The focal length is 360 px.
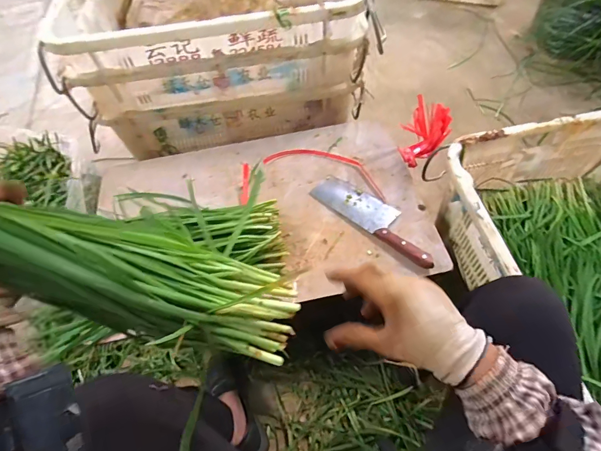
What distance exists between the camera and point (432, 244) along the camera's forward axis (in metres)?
0.684

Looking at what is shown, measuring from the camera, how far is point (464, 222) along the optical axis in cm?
73.6

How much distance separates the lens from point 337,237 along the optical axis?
0.697 m

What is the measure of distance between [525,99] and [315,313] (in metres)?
1.081

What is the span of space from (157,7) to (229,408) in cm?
101.9

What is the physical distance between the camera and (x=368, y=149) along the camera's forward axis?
0.798 meters

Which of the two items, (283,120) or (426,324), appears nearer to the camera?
(426,324)

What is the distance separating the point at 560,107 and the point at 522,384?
4.278 feet

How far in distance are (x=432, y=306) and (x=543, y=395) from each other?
4.06 inches

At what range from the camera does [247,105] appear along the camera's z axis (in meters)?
0.876

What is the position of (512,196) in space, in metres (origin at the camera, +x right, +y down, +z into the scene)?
(0.467, -0.064, 0.790)

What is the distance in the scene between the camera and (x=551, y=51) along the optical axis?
54.46 inches

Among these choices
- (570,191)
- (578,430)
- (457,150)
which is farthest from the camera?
(570,191)

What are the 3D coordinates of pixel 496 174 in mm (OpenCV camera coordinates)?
(458, -120, 840)

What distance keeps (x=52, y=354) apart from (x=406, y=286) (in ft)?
1.924

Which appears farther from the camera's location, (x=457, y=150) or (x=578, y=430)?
(x=457, y=150)

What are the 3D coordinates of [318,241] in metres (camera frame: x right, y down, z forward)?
(0.035, 0.031, 0.700)

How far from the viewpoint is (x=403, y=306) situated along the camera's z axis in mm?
327

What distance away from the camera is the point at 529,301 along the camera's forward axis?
1.617 ft

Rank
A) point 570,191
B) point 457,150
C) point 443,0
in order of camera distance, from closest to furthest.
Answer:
point 457,150
point 570,191
point 443,0

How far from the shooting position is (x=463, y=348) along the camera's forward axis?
31.0 centimetres

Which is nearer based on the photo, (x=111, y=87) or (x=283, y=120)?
(x=111, y=87)

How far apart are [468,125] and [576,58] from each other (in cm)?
49.1
